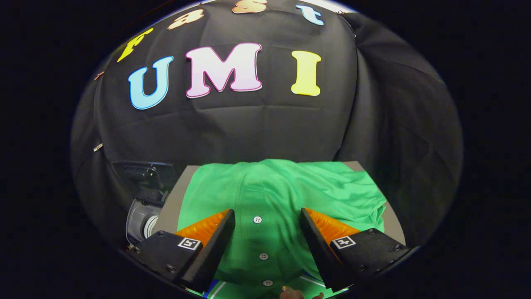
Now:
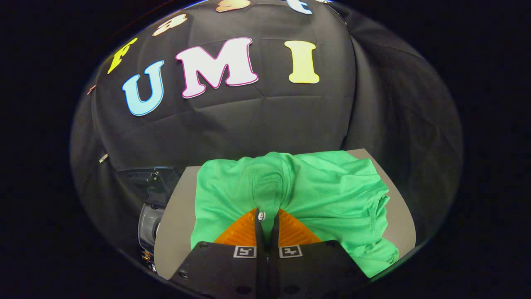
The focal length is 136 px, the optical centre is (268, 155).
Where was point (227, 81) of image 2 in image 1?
[232, 86]
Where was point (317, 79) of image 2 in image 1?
[317, 92]
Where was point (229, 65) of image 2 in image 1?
[236, 69]
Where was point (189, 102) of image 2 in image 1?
[192, 102]
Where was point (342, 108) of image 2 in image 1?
[338, 121]
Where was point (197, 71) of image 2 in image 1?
[204, 72]
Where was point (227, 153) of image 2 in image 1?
[224, 156]
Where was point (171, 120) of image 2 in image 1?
[171, 118]
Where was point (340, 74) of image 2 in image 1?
[341, 89]
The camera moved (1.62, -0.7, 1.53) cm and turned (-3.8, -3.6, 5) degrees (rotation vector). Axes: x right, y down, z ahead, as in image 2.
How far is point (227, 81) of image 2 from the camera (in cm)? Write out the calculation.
Same point in image 1: (232, 86)
Lens distortion: too large to triangulate
Depth by eye: about 49.4 cm
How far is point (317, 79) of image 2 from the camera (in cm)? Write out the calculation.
Same point in image 1: (317, 92)
Lens distortion: too large to triangulate
Depth by eye: about 52.5 cm
